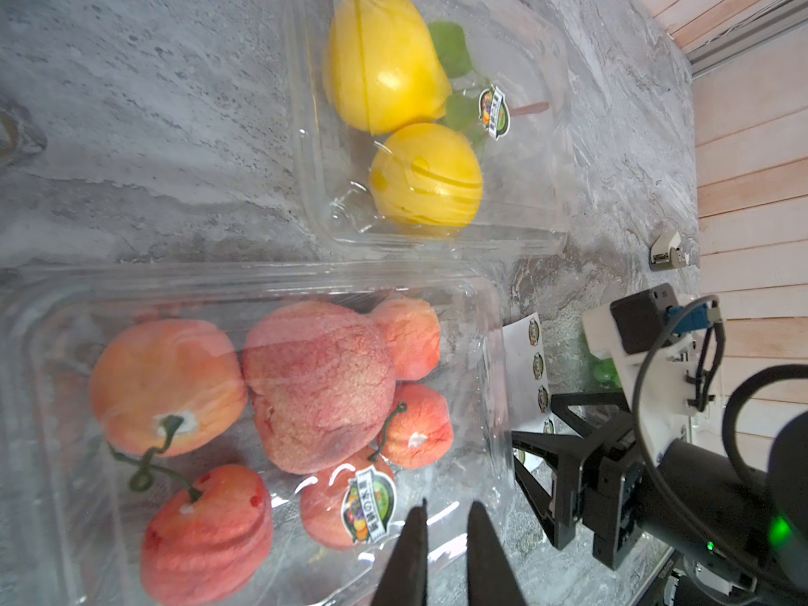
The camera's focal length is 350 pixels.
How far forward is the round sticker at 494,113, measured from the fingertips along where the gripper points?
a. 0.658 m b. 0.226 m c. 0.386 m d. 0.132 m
d
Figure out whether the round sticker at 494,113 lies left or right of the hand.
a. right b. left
a
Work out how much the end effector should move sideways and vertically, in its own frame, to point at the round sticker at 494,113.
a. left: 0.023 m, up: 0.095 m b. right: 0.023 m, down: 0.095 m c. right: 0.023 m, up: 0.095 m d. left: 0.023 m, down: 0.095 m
c
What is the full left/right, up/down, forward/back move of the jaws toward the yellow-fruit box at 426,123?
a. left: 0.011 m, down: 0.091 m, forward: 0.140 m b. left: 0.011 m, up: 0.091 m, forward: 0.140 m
b
